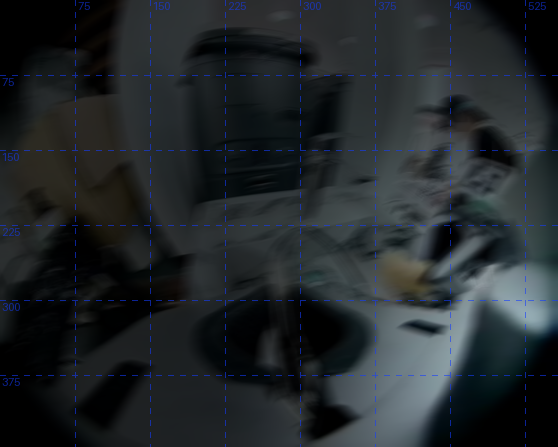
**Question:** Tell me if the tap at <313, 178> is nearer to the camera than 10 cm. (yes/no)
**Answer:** No

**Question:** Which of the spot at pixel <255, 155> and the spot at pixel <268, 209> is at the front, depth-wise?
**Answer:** The spot at pixel <268, 209>

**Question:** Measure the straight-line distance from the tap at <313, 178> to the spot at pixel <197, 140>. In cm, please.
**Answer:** About 51.7 cm

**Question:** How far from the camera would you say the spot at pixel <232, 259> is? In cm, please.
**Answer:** About 25.0 cm

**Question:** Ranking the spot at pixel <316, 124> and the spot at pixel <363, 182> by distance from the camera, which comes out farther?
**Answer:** The spot at pixel <316, 124>

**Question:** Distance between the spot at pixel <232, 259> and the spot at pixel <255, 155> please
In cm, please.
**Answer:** About 45.5 cm

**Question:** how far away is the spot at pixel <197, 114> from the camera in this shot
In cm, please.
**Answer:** About 37.9 cm

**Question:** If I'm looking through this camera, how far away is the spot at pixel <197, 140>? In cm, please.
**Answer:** About 44.4 cm

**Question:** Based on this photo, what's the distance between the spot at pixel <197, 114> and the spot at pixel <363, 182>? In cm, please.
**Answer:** About 60.2 cm

